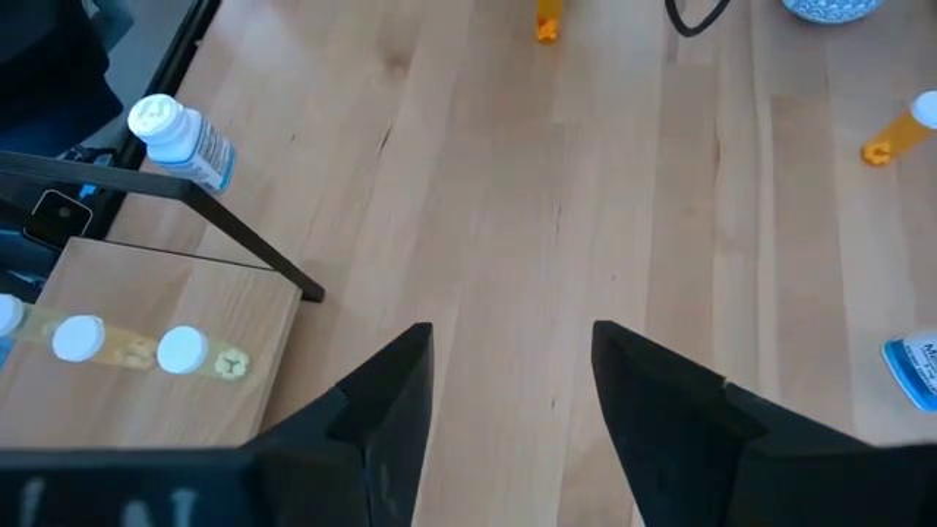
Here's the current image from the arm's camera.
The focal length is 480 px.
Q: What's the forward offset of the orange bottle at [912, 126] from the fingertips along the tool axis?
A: 25.9 cm ahead.
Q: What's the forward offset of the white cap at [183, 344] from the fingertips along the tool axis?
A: 13.9 cm ahead.
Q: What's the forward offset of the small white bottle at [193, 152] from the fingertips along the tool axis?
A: 29.4 cm ahead.
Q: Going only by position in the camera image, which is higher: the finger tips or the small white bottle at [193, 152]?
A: The small white bottle at [193, 152] is higher in the camera image.
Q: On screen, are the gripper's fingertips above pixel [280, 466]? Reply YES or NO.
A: YES.
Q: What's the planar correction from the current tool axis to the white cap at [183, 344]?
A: To line the gripper up with the white cap at [183, 344] in its own frame, it should move 17.2 cm left and 8.4 cm down.
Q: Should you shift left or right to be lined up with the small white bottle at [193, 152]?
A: Left.
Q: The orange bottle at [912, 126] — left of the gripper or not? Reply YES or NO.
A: NO.
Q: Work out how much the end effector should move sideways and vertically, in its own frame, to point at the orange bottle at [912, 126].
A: Move the gripper 31.2 cm right and 2.6 cm up.
